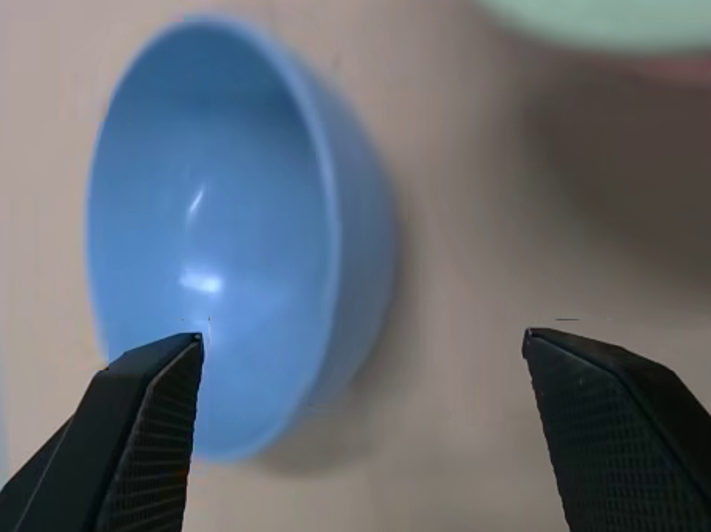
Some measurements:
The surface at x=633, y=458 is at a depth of seven centimetres.
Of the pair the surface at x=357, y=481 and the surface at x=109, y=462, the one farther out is the surface at x=357, y=481.
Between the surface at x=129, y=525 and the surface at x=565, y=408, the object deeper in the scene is the surface at x=565, y=408.
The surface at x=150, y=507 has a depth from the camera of seven centimetres.
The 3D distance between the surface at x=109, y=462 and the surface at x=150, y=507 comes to one centimetre.
